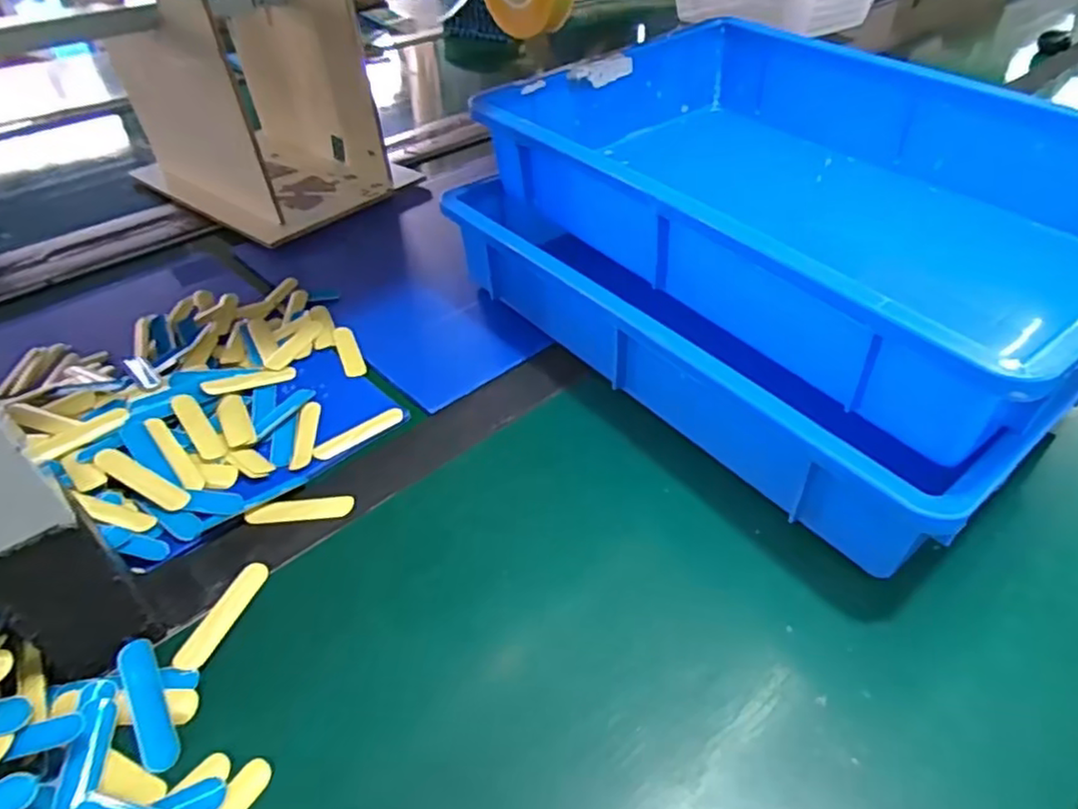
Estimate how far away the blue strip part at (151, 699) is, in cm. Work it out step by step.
Opposite edges: (131, 641), (165, 772)
Physical size ≈ 6.2 cm
Size in pixels = √((165 - 131)² + (772 - 641)²) = 135 px
Focal length ≈ 660 px
Depth = focal length · physical size / size in pixels = 660 · 6.2 / 135 = 30.3 cm
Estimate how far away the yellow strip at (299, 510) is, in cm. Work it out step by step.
Opposite edges: (244, 515), (354, 505)
Physical size ≈ 6.6 cm
Size in pixels = √((354 - 244)² + (515 - 505)²) = 110 px
Depth = focal length · physical size / size in pixels = 660 · 6.6 / 110 = 39.6 cm
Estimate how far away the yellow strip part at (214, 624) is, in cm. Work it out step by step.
Opposite edges: (263, 563), (180, 670)
Physical size ≈ 6.9 cm
Size in pixels = √((263 - 180)² + (670 - 563)²) = 135 px
Depth = focal length · physical size / size in pixels = 660 · 6.9 / 135 = 33.7 cm
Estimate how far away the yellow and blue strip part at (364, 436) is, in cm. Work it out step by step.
Opposite edges: (314, 457), (403, 412)
Physical size ≈ 6.7 cm
Size in pixels = √((403 - 314)² + (457 - 412)²) = 100 px
Depth = focal length · physical size / size in pixels = 660 · 6.7 / 100 = 44.2 cm
